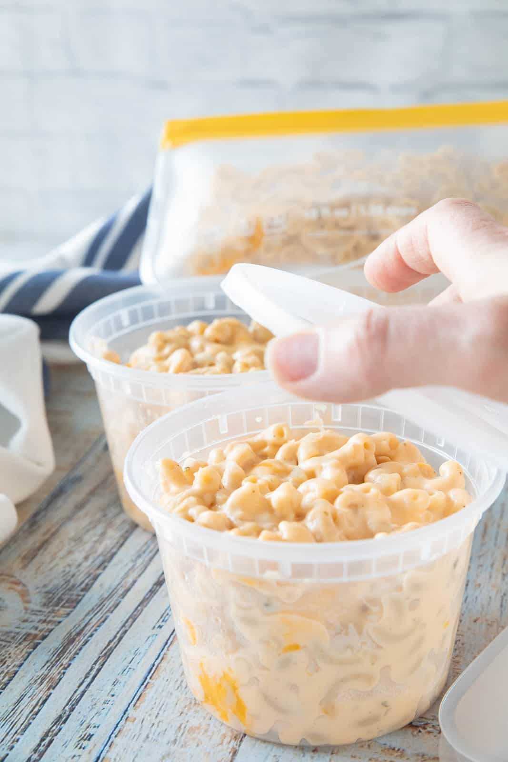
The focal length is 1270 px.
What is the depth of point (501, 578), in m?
0.446
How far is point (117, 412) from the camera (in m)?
0.483
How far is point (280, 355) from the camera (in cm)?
32.7
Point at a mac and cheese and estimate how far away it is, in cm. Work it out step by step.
Location: (312, 620)
Edge pixels: (301, 437), (328, 744)
Size in the image = sqrt((328 - 301)**2 + (744 - 437)**2) = 308 px
Physical size ~ 9.0 cm
Distance = focal length * physical size / size in the image = 1270 * 9.0 / 308 = 37.1 cm
